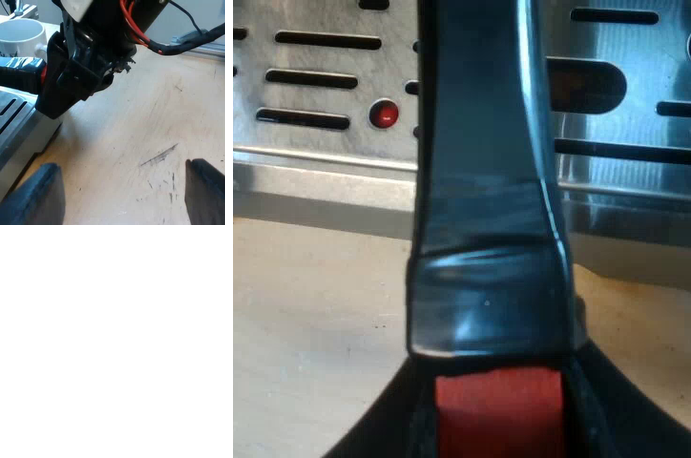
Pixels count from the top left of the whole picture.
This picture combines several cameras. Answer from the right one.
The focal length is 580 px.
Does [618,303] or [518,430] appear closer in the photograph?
[518,430]

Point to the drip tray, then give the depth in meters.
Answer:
(669, 106), 0.189 meters

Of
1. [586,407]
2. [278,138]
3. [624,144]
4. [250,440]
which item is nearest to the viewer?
[586,407]

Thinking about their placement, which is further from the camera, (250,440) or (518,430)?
(250,440)

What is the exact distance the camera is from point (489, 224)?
90 millimetres

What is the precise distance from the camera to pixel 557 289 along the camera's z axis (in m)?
0.087

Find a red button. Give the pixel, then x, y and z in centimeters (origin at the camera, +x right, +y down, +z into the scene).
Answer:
[384,114], at (-2.8, -4.1, 21.2)

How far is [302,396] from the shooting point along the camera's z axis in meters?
0.255

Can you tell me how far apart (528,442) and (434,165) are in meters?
0.045

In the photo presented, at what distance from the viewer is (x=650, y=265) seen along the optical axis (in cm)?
20.3

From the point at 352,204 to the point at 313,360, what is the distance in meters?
0.083

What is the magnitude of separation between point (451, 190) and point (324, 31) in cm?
15.4

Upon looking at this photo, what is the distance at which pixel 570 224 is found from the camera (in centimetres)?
19.3

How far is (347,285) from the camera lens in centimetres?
26.0

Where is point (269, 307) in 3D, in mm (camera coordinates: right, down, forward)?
(-86, 35, 266)

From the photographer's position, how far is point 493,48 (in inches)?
3.76

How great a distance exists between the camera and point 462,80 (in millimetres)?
95

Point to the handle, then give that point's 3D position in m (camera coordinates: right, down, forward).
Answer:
(483, 191), at (0.003, -0.006, 0.092)

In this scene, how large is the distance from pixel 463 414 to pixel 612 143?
0.420 ft

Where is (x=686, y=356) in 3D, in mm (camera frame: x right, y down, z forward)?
(88, 50, 226)
